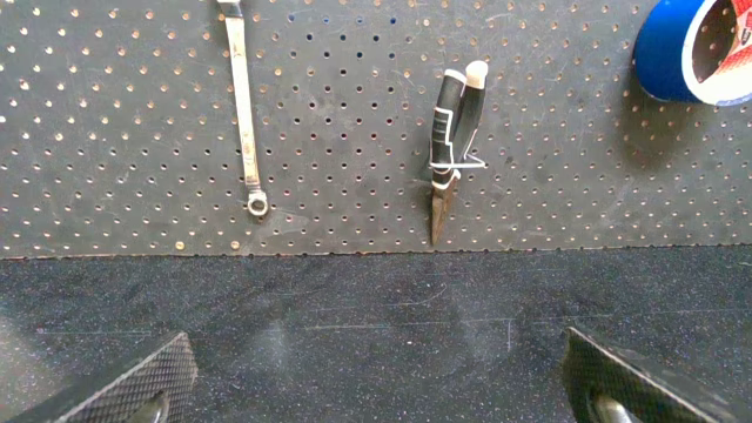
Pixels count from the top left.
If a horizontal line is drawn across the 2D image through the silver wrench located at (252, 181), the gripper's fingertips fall below it.
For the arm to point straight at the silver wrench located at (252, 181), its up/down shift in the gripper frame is 0.05 m down.
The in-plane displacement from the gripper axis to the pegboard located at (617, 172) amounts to 0.22 m to the right and 0.05 m down.
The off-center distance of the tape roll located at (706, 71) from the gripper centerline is 0.27 m to the right.
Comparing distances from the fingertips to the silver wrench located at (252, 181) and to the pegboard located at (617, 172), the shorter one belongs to the silver wrench.
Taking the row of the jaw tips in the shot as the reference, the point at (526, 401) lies below it.
